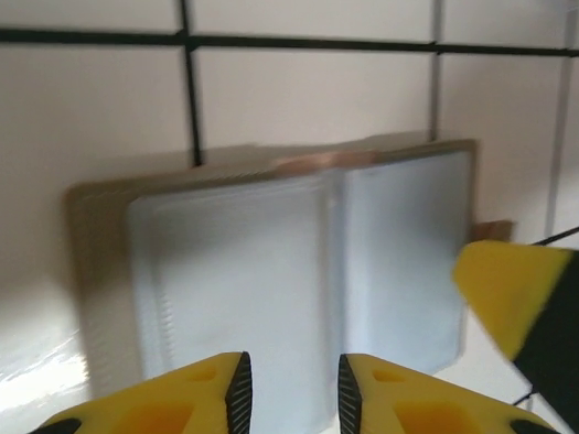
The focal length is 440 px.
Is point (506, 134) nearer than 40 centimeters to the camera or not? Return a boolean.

true

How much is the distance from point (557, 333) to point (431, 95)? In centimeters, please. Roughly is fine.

Estimated: 10 centimeters.

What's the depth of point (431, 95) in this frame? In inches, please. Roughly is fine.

Depth: 7 inches.

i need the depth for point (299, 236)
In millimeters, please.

136 millimeters from the camera.

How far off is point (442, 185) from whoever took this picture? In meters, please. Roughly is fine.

About 0.17 meters from the camera.

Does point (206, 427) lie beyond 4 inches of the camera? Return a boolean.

false

